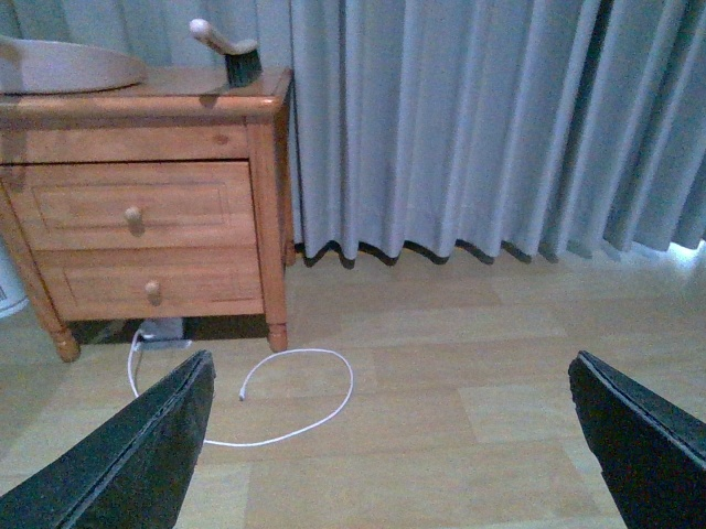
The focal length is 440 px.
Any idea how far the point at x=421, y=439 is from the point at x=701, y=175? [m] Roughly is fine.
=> 1.08 meters.
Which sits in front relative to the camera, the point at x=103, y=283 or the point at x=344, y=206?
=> The point at x=103, y=283.
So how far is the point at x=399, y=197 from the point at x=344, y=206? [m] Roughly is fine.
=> 0.15 meters.
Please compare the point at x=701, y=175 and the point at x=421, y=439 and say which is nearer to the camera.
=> The point at x=421, y=439.
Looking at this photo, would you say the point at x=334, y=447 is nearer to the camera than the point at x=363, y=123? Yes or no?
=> Yes.
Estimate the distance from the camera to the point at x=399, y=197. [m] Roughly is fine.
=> 1.12 meters.
